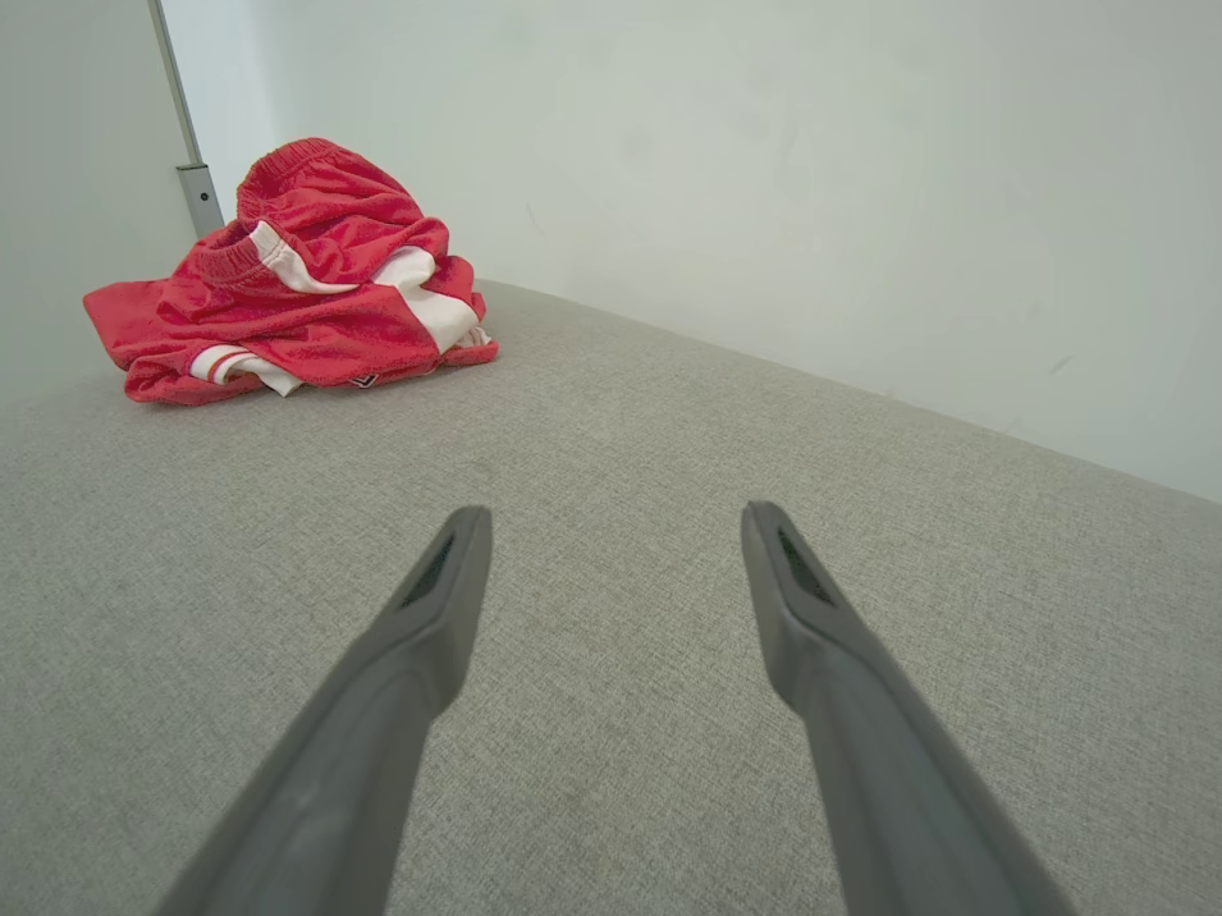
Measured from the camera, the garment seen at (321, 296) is 357 mm away.
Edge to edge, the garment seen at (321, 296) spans 228 mm.
